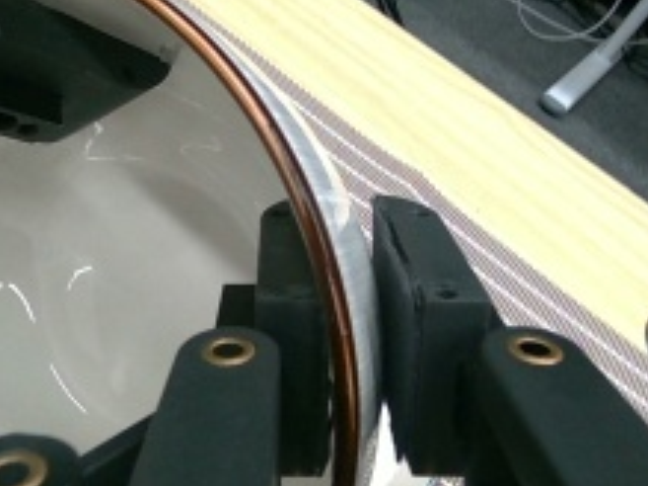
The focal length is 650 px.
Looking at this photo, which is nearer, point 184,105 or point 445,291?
point 445,291

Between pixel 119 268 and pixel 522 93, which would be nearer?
pixel 119 268

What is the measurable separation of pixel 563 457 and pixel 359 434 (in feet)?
0.079

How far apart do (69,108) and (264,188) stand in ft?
0.111

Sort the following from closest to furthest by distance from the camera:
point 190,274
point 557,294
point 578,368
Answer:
point 578,368 < point 190,274 < point 557,294

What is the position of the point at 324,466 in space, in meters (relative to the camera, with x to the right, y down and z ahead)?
(0.000, 0.025, 0.074)

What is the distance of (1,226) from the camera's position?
0.124 metres

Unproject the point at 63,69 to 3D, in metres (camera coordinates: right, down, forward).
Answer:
(-0.039, -0.026, 0.092)

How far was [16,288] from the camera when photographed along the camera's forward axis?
130 millimetres

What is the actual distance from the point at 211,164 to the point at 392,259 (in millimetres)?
45

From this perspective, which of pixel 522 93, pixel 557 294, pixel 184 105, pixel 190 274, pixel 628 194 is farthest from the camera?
pixel 522 93

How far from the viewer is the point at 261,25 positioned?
333 mm

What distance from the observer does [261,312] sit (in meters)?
0.072

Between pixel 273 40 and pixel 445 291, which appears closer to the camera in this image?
pixel 445 291

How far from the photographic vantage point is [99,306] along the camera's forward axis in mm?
132

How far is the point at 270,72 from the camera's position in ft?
1.022

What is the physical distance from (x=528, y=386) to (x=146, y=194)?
3.28 inches

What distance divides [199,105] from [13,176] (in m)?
0.044

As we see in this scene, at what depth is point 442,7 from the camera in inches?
68.68

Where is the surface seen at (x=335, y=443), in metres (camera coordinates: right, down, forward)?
(0.001, 0.022, 0.073)

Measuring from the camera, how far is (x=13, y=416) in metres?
0.131

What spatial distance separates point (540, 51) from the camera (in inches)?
69.82
